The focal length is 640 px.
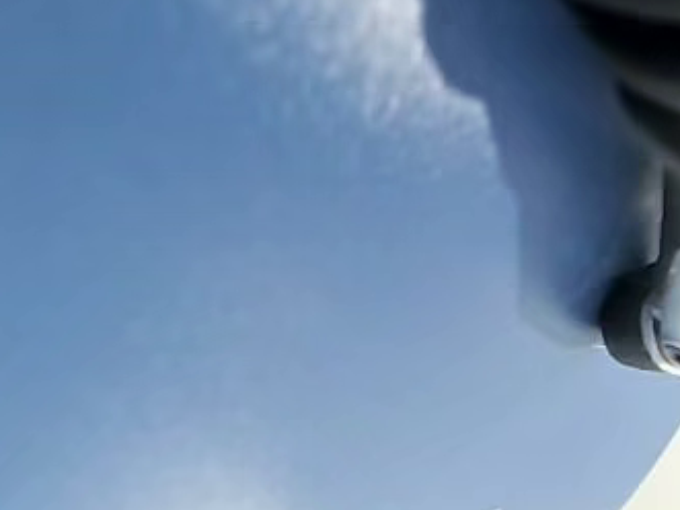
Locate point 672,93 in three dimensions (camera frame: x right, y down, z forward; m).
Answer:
(0.036, -0.017, 0.068)

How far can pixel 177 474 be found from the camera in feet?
0.32

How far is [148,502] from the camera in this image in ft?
0.33

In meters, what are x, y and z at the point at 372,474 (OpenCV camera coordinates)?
(0.006, 0.041, 0.118)

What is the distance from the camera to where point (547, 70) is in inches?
3.23

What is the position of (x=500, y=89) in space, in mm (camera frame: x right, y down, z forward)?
(20, -20, 79)

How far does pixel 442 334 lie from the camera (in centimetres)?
10.1

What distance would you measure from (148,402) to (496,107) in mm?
58

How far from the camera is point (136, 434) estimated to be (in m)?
0.09

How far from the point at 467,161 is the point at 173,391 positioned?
48 mm

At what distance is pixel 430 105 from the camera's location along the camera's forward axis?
74mm

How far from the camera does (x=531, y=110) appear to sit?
0.08m

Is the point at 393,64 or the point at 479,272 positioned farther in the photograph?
the point at 479,272

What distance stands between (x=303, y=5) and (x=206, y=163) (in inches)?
0.70

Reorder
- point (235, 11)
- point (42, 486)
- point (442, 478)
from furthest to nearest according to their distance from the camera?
1. point (442, 478)
2. point (42, 486)
3. point (235, 11)

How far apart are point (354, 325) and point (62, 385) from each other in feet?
0.12

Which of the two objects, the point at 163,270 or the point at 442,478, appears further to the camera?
the point at 442,478

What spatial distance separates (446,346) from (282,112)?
53 millimetres

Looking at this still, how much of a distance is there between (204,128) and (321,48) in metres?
0.01

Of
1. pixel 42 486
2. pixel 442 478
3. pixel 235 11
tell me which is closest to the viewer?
pixel 235 11

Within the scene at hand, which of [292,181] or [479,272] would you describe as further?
[479,272]

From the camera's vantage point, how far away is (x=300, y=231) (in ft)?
0.24

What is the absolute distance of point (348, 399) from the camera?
100mm
